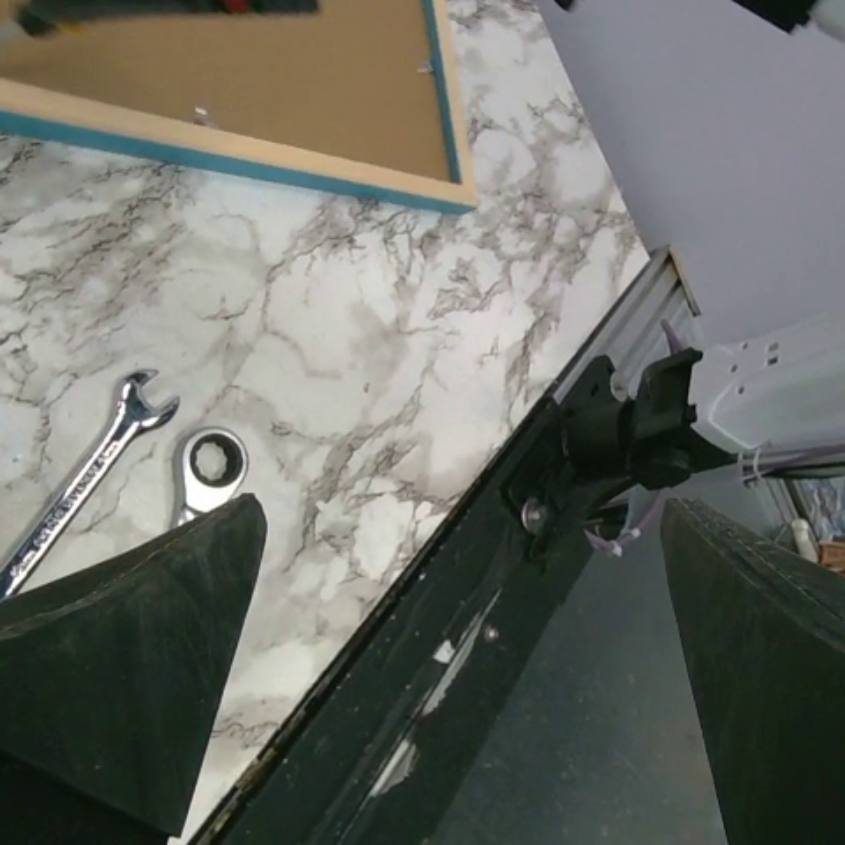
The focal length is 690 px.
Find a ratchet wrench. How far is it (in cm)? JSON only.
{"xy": [203, 488], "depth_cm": 34.8}
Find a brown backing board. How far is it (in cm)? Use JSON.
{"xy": [333, 83], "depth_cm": 44.4}
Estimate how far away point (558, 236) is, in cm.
62.9
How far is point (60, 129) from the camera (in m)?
0.32
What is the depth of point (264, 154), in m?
0.39
